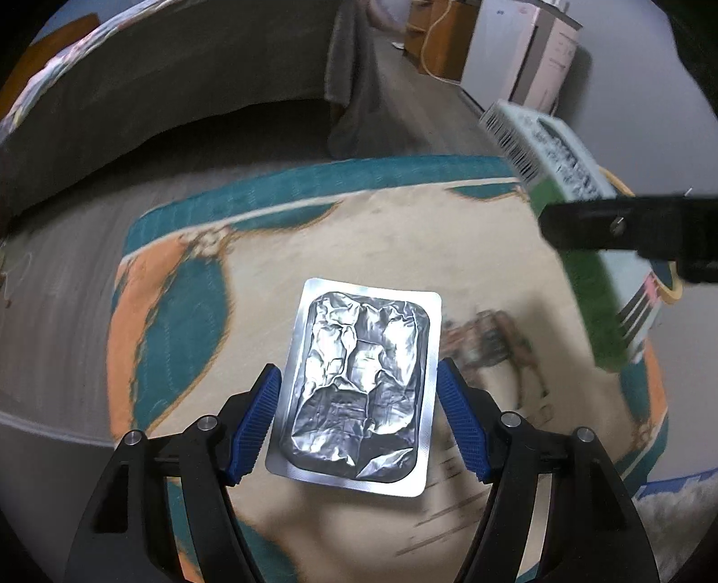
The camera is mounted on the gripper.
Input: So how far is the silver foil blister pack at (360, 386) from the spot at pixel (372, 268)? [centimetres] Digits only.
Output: 9.1
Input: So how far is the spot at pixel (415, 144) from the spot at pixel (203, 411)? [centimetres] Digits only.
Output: 76.9
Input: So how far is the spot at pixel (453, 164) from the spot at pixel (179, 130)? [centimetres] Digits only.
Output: 90.8
